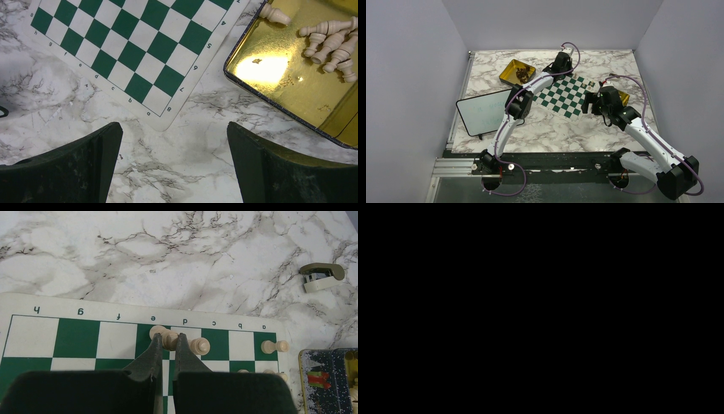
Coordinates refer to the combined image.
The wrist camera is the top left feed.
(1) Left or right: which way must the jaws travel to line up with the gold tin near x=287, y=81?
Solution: Easy: right.
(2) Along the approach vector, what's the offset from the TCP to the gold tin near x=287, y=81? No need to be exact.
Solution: About 10 centimeters.
